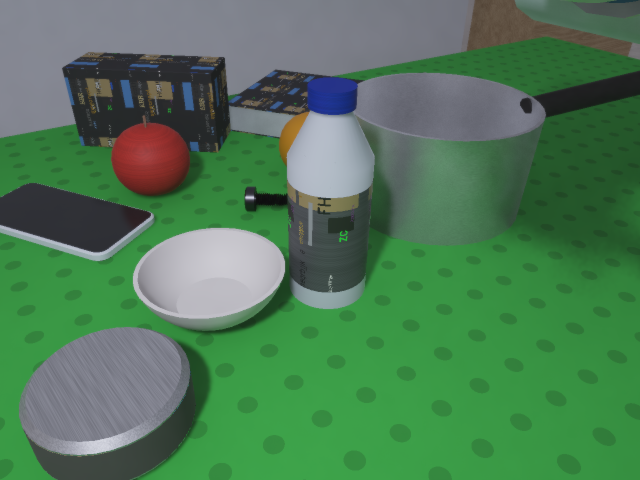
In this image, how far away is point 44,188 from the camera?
1.654ft

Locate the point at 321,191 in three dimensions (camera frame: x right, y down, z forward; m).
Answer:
(0.001, -0.030, 0.328)

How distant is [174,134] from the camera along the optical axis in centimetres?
49.2

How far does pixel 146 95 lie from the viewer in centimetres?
56.4

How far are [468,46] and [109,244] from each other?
2.580m

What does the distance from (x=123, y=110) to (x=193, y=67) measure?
90 millimetres

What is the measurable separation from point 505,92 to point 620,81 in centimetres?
9.7

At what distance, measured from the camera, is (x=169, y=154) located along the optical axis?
1.568 feet

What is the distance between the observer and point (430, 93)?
54.2 cm

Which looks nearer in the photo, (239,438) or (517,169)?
(239,438)

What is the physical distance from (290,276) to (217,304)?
0.056 m

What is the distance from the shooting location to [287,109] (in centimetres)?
62.0

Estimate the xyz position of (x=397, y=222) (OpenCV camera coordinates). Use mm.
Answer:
(65, -15, 448)

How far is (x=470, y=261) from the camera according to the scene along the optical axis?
0.431 metres

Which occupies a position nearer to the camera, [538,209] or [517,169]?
[517,169]

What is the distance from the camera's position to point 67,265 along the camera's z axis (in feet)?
1.373

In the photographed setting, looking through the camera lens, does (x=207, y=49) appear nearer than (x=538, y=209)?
No
